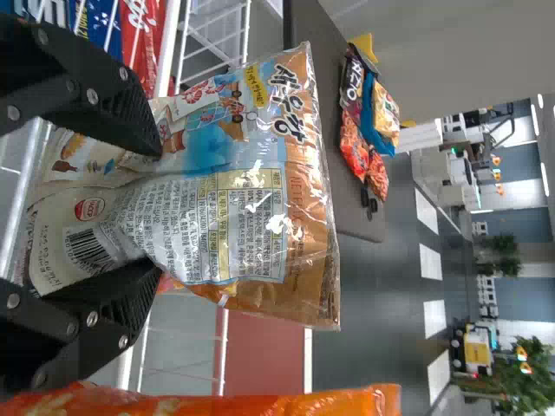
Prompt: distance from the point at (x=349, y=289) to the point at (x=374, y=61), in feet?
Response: 7.1

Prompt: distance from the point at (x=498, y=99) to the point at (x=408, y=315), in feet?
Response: 11.1

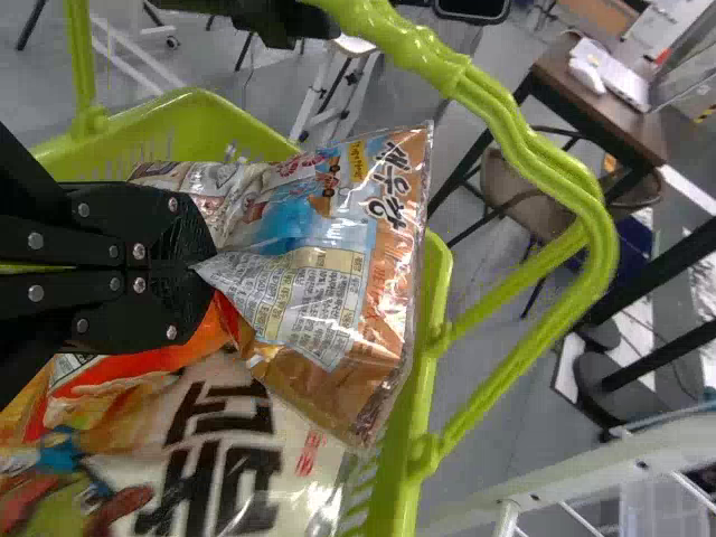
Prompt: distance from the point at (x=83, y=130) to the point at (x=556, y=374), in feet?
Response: 6.4

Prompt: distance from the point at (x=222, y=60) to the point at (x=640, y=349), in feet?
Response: 8.4

